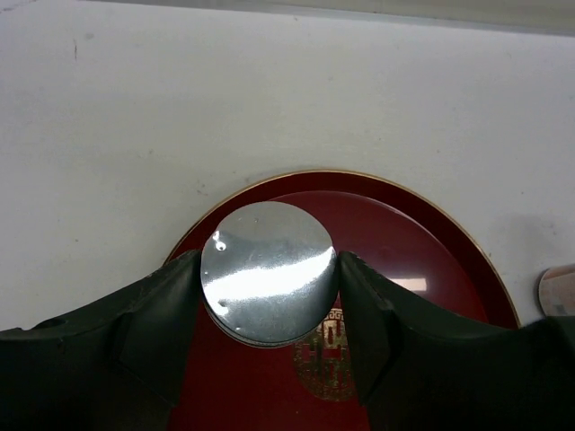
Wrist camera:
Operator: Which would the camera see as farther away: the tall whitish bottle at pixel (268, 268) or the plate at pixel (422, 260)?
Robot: the plate
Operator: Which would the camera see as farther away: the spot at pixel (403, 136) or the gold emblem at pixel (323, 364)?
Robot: the spot at pixel (403, 136)
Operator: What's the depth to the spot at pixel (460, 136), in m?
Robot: 0.359 meters
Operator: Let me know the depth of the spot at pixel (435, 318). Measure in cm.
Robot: 7.6 centimeters
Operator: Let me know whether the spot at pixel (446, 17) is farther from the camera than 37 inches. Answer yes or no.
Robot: no
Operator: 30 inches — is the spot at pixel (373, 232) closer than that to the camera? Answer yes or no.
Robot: yes
